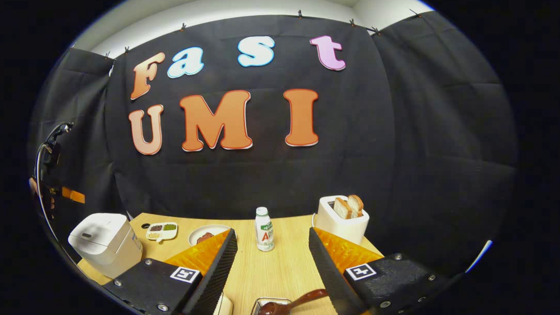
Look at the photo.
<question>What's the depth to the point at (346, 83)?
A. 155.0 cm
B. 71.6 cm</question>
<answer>B</answer>
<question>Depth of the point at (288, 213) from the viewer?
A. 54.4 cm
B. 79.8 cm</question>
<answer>B</answer>
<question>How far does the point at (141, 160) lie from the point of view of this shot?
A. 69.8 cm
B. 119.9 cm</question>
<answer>A</answer>
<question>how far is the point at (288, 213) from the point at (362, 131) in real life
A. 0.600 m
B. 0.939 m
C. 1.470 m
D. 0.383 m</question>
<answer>A</answer>
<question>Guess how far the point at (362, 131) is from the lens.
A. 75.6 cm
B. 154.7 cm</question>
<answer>A</answer>
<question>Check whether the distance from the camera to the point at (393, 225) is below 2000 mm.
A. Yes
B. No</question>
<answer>A</answer>
